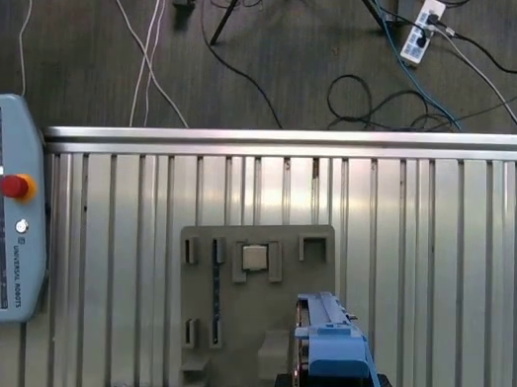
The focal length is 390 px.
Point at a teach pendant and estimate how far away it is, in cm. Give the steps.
Position in the image: (9, 238)
Edge pixels: (17, 95), (17, 321)
Size in pixels = 321 - 95 = 226 px
Real size ≈ 29.4 cm
Distance = focal length · real size / size in pixels = 390 · 29.4 / 226 = 50.7 cm
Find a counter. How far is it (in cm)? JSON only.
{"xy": [464, 277], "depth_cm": 53.5}
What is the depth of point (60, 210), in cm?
53.9
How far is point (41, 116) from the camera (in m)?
1.405
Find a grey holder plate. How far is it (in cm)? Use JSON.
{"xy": [237, 316], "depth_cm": 52.6}
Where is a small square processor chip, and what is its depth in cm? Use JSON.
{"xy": [254, 257], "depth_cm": 52.0}
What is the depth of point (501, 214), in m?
0.537
